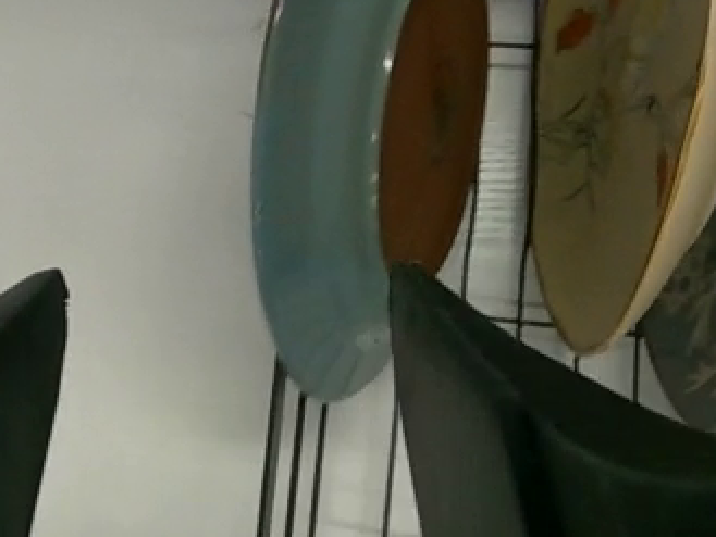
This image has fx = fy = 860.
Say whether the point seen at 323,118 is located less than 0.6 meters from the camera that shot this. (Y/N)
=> Y
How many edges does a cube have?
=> Twelve
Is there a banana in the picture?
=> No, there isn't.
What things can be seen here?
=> Dishes, a wire rack, dark gripper fingers, a pale surface
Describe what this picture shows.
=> Several dishes stand on edge in a dark wire rack against a pale surface, with dark gripper fingers reaching in close to them.
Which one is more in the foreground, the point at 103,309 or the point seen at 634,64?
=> point seen at 634,64
